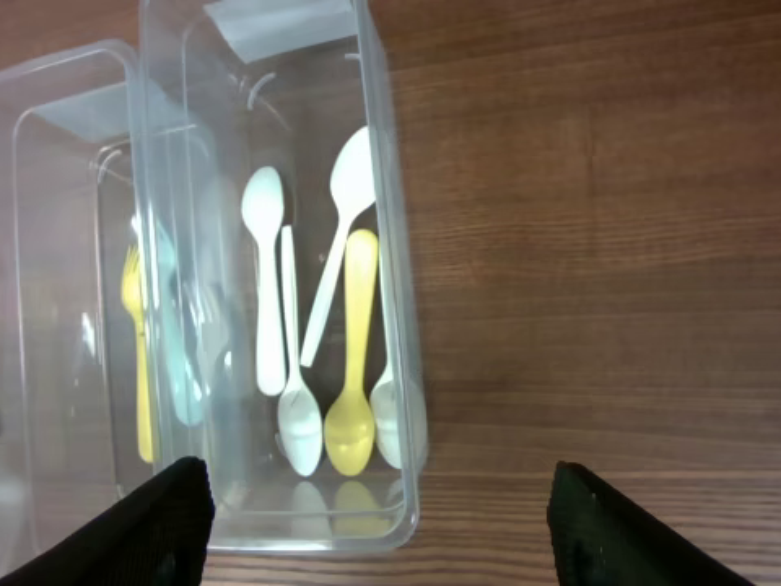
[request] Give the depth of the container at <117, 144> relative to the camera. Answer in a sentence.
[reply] The container at <117, 144> sits 0.408 m from the camera.
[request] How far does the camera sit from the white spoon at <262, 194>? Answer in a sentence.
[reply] The distance from the camera to the white spoon at <262, 194> comes out to 0.373 m.
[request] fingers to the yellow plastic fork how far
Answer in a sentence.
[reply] From the end effector fingertips to the yellow plastic fork it is 0.365 m.
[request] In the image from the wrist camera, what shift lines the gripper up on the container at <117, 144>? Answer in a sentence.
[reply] Depth aside, aligning with the container at <117, 144> needs a move of 0.205 m to the left and 0.006 m up.
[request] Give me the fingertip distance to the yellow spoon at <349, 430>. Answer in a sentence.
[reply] From the fingertips, the distance to the yellow spoon at <349, 430> comes to 0.251 m.
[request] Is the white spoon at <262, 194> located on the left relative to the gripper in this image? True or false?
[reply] True
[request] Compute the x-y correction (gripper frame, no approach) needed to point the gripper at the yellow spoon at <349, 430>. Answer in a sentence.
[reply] To center the yellow spoon at <349, 430> on the tool axis, the gripper moves 0.021 m to the left and 0.151 m down.
